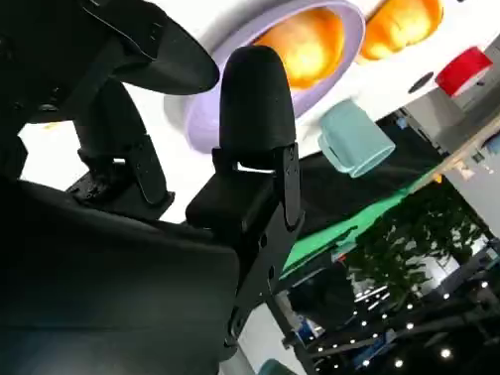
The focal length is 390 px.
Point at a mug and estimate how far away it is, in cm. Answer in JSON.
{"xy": [351, 142], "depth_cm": 54.4}
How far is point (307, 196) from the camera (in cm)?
104.5
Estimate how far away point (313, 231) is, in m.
1.009
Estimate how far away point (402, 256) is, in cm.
384.5
